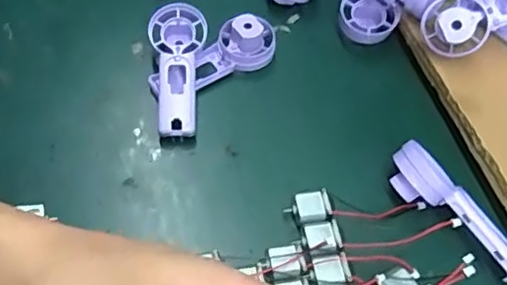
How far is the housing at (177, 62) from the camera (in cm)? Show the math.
Endpoints: (177, 3), (177, 137)
Real span: about 9.2 cm
Span in pixels = 137 - 3 = 134 px
Focal length: about 570 px
Distance from the camera = focal length * real span / span in pixels = 570 * 9.2 / 134 = 39.1 cm
